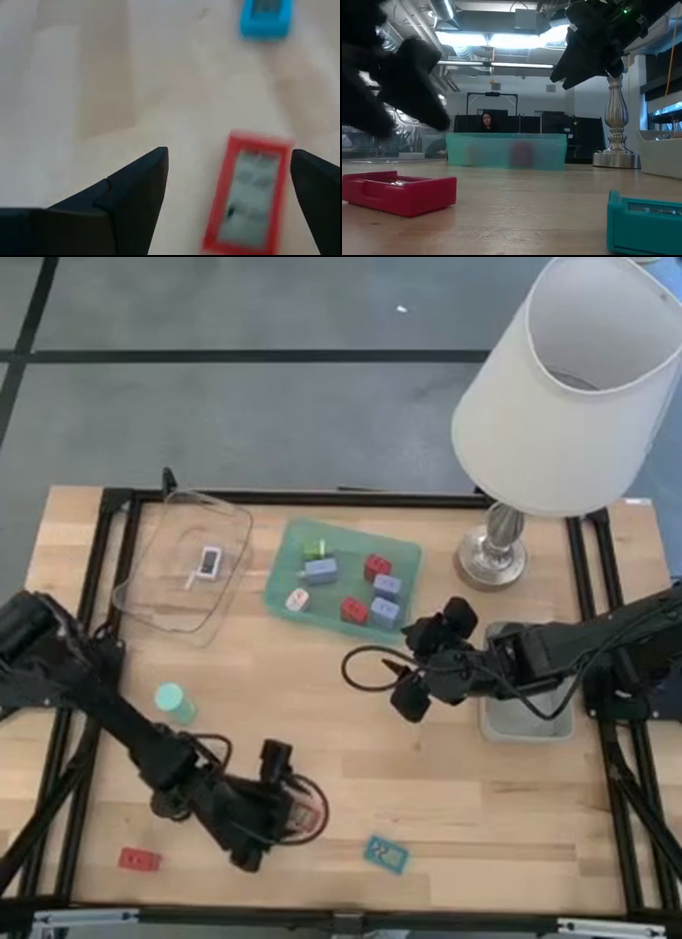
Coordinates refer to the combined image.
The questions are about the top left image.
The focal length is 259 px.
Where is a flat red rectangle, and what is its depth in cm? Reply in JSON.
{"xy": [250, 195], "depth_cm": 14.3}
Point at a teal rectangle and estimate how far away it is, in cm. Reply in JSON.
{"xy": [268, 3], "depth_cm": 20.4}
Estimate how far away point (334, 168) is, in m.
0.085
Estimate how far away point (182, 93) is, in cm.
18.3
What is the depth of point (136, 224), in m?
0.074
